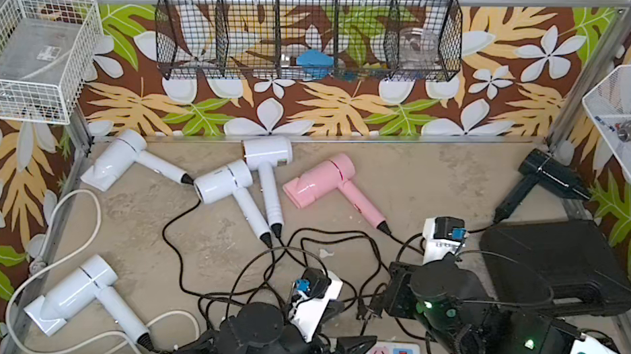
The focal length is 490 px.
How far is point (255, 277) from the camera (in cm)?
99.1
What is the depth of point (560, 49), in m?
1.072
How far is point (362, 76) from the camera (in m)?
0.951
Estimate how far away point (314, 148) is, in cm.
122.1
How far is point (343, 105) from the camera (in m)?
1.189
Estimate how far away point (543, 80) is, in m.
1.121
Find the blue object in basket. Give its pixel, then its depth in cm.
(318, 64), 96.0 cm
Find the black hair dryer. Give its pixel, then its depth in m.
(539, 166), 1.110 m
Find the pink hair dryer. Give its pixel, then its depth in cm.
(333, 174), 109.4 cm
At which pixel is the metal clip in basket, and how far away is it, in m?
(629, 130), 0.874 m
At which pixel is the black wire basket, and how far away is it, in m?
(356, 26), 0.995 m
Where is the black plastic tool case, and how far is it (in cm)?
(553, 270), 93.1 cm
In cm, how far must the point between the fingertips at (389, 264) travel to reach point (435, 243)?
11.0
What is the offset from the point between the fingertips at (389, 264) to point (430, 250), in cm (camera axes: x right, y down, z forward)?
3.5, -3.5, -9.9
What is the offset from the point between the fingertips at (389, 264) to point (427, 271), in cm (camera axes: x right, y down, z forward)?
0.6, -2.2, -19.1
